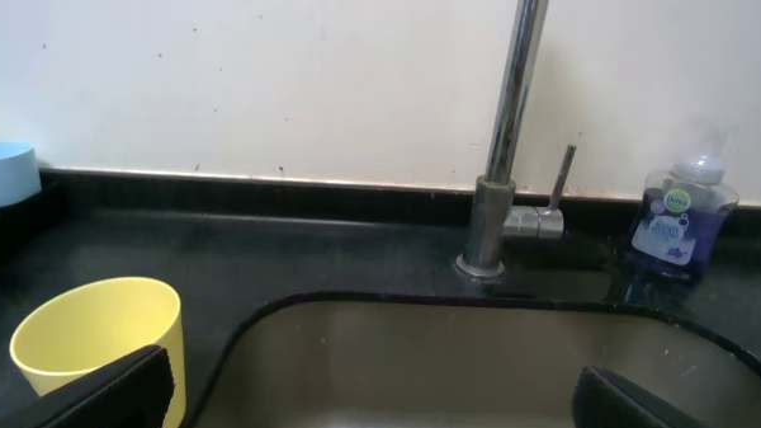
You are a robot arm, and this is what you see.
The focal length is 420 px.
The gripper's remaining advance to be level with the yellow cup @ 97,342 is 86mm.
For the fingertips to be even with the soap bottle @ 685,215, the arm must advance 279mm.
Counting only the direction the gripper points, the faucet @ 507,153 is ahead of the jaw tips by 263mm.
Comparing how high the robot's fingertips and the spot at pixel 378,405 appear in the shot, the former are higher.
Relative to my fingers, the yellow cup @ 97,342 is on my left.
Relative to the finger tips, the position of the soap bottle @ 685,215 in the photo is higher.
